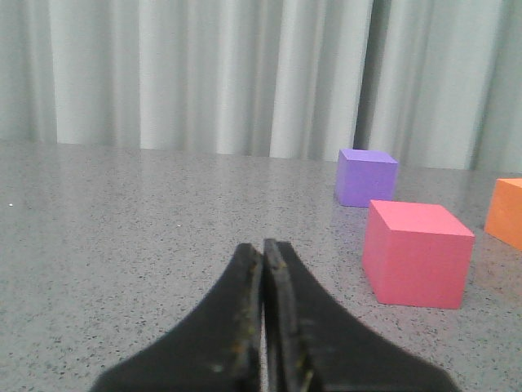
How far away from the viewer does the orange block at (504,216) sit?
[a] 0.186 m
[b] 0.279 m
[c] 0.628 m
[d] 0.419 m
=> [d] 0.419 m
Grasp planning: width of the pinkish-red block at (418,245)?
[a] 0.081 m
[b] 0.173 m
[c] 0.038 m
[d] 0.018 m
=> [a] 0.081 m
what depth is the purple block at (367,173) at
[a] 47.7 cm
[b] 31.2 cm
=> [a] 47.7 cm
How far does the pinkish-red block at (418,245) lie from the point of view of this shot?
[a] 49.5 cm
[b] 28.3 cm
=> [b] 28.3 cm
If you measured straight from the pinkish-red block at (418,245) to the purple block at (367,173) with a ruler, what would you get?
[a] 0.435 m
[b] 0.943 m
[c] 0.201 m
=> [c] 0.201 m
